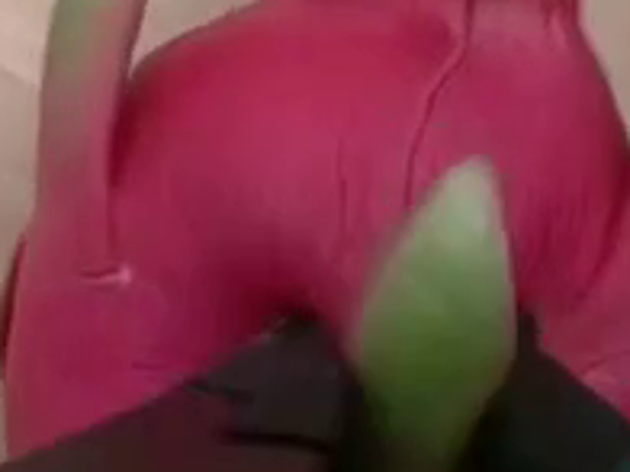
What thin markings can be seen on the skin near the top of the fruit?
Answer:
Thin, dark crease lines
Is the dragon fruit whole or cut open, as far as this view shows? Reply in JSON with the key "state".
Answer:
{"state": "whole"}
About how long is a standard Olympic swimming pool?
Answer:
An Olympic swimming pool is 50 metres long.
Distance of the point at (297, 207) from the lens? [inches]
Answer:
3.5 inches
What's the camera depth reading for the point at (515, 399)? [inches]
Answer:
3.4 inches
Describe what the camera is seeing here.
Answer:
A bright pink dragon fruit fills most of this close-up, with green-tipped scales sticking out from its skin. Dark gripper parts reach in from the bottom edge, and a pale, plain surface shows in the upper corners. The picture is rather blurry.
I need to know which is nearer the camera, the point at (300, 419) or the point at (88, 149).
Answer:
The point at (300, 419)
